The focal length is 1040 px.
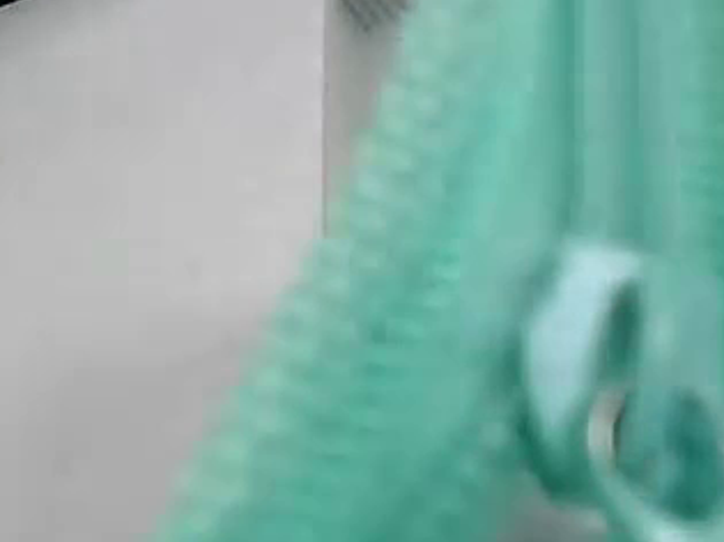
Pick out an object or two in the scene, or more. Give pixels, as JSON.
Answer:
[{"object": "pouch", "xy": [463, 205]}]

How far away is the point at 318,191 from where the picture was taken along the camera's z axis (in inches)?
10.65

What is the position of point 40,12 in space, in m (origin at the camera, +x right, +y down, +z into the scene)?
(-0.095, -0.077, 0.320)

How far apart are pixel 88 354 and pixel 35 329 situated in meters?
0.016

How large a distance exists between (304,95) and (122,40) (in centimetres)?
6.0

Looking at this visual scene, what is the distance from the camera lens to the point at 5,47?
316 millimetres

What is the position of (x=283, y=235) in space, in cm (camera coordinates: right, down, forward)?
(-2.0, -0.9, 26.6)

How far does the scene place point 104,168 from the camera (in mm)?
287

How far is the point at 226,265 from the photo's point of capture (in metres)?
0.265

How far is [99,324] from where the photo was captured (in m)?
0.263

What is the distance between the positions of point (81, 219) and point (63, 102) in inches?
1.63

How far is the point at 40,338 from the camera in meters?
0.264

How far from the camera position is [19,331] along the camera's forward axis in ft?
0.872

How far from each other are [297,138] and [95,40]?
7.4 cm

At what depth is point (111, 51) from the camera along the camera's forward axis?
1.009 feet
